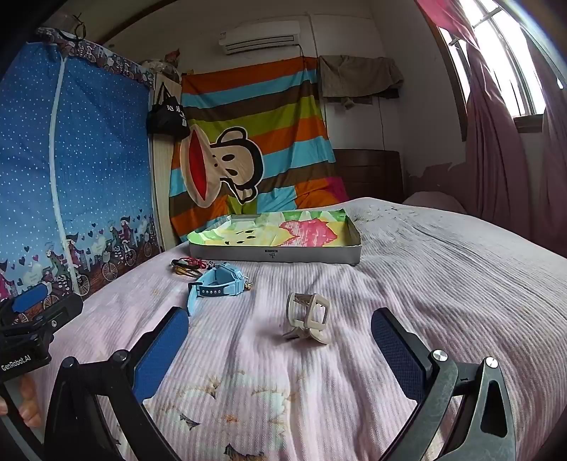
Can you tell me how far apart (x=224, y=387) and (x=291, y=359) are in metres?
0.068

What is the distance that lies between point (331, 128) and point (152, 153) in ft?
4.786

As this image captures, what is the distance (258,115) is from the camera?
159.6 centimetres

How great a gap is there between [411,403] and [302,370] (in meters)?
0.102

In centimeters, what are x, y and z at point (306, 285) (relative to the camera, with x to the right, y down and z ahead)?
(3.9, 5.6, 31.4)

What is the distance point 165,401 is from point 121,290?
0.745ft

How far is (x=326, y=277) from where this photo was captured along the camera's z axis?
321 millimetres

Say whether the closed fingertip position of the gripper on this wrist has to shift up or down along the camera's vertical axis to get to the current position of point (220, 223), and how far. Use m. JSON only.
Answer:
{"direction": "up", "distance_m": 0.101}

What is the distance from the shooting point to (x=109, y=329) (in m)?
0.194

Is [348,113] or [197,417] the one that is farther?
[348,113]

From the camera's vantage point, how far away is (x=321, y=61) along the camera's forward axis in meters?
1.413

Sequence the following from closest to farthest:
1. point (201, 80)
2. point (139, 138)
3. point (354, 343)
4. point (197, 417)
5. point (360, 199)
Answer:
point (197, 417)
point (354, 343)
point (360, 199)
point (139, 138)
point (201, 80)

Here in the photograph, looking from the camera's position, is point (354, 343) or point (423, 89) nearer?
point (354, 343)

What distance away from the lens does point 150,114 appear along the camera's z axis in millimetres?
1048

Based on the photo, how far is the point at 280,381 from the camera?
6.26 inches

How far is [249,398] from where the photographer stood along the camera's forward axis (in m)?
0.139

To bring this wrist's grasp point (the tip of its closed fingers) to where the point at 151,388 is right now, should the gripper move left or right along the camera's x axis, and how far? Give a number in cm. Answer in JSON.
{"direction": "left", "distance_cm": 4.9}

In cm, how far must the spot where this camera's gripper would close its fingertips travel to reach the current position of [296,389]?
8.3

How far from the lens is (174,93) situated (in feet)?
4.255

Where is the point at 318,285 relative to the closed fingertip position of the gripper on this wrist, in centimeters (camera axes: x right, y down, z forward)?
(5.4, 1.8, 17.5)

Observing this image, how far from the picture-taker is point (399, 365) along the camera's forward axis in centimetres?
7.2

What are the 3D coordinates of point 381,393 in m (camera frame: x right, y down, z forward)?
(0.083, 0.119, 0.133)

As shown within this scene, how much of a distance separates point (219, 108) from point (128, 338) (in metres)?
1.905

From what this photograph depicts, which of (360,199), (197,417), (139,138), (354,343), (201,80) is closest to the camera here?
(197,417)

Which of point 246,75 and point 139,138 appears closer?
point 139,138

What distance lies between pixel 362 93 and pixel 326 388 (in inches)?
82.14

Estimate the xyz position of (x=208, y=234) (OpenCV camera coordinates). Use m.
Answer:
(-0.174, -0.030, 0.518)
